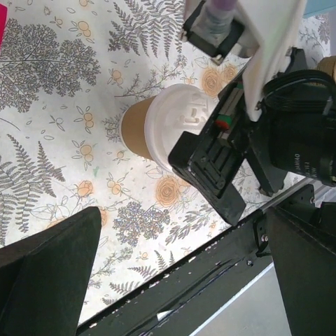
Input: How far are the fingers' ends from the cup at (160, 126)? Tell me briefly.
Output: About 14.7 centimetres from the cup at (160, 126).
